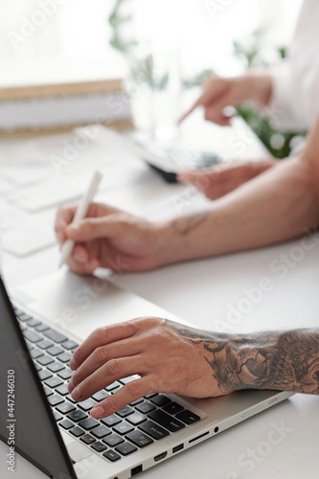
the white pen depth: 45.1 inches.
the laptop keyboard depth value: 34.0 inches.
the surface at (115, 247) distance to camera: 45.3 inches.
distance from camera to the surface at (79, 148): 62.0 inches.
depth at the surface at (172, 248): 45.4 inches.
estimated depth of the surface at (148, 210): 51.8 inches.
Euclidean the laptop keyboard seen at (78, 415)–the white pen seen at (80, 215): 13.4 inches.
